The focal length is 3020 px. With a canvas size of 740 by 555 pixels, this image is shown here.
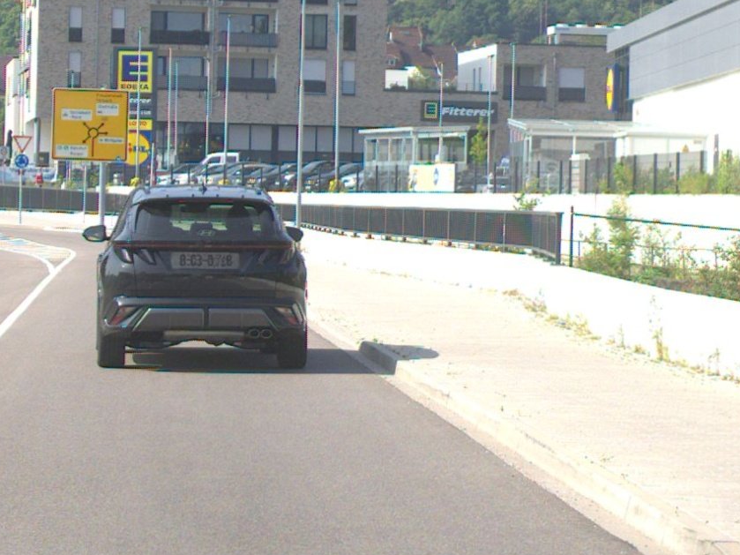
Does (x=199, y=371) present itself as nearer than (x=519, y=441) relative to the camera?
No

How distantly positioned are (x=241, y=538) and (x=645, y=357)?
13.6 metres

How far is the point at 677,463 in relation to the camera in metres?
16.0

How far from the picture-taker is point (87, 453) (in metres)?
17.6

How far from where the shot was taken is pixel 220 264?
25700mm

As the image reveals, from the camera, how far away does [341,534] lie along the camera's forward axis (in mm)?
13597

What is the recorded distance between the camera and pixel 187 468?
16.8m

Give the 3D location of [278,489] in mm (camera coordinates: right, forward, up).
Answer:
(-478, 15720, -1091)

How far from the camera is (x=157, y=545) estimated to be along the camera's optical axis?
13.1 metres

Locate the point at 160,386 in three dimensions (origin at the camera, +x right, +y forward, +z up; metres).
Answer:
(-1.65, 23.75, -0.85)

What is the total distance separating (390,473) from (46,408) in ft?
16.8

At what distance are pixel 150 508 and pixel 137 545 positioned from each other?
1362 millimetres

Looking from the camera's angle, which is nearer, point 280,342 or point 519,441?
point 519,441

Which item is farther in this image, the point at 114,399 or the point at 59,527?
the point at 114,399

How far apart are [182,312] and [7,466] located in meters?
9.03

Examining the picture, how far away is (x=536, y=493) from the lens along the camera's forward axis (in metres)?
15.6

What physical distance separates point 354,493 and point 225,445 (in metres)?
3.05

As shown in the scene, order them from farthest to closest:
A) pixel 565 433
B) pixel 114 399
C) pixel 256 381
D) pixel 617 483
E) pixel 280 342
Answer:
pixel 280 342 → pixel 256 381 → pixel 114 399 → pixel 565 433 → pixel 617 483

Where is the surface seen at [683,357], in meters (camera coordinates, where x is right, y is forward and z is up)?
(2.76, 26.65, -0.70)

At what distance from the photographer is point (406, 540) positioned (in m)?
13.3

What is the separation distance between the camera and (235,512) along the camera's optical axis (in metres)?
14.4

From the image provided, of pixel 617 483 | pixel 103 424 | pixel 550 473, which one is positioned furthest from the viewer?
pixel 103 424

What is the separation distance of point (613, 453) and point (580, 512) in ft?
6.79
